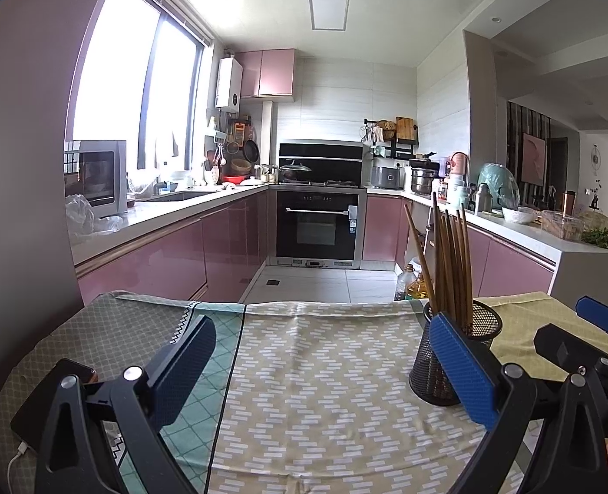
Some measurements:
i need the depth for pixel (x=267, y=177)
(Unit: metres)
Answer: 2.63 m
Which has the lower depth value, pixel (x=464, y=86) or pixel (x=316, y=214)?
Answer: pixel (x=464, y=86)
what is distance of pixel (x=274, y=54) to the camera
(Unit: metres)
Answer: 2.24 m
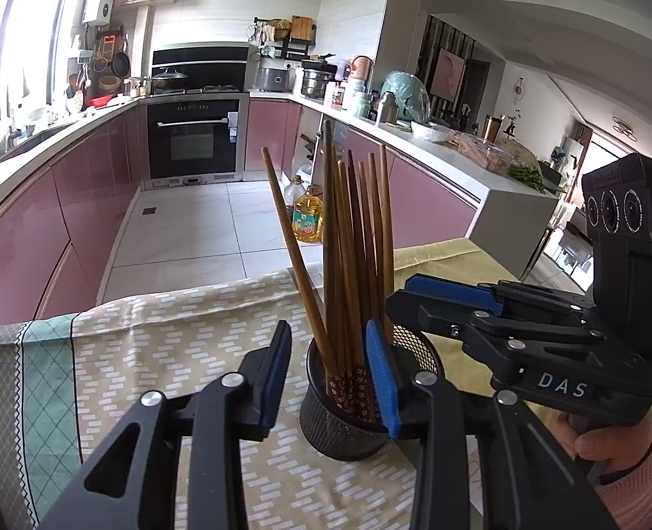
i need the depth for pixel (x=434, y=411)
(Unit: metres)
Answer: 0.06 m
Which has the lower depth value, pixel (x=179, y=85) or pixel (x=94, y=268)?
Answer: pixel (x=94, y=268)
what is distance of pixel (x=294, y=144) to the camera
(Unit: metres)
Answer: 2.02 m
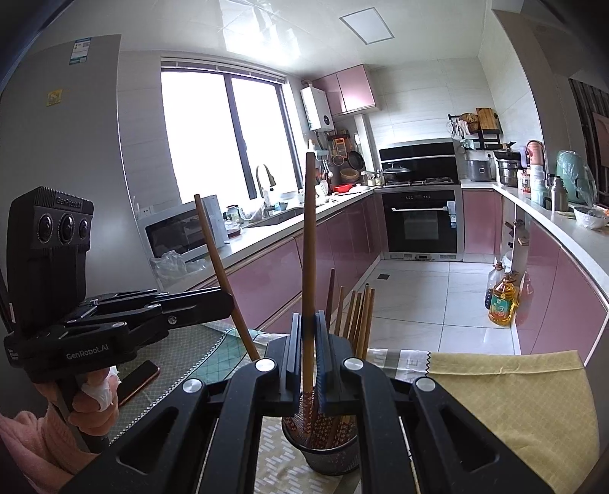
i need the depth for pixel (x=460, y=224)
(Unit: metres)
Answer: 1.83 m
Which has the lower depth value, pixel (x=335, y=444) or pixel (x=342, y=251)?
Answer: pixel (x=335, y=444)
what is distance of pixel (x=145, y=177) to the camera
(Unit: metres)
Answer: 1.00 m
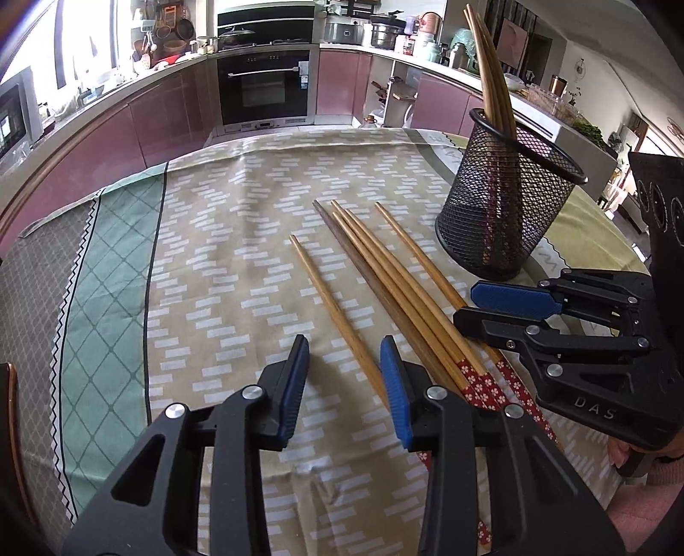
i need the depth for pixel (x=334, y=170)
(Unit: metres)
Answer: 0.23 m
what is distance of pixel (x=504, y=359) to the camera
(Unit: metres)
Answer: 0.13 m
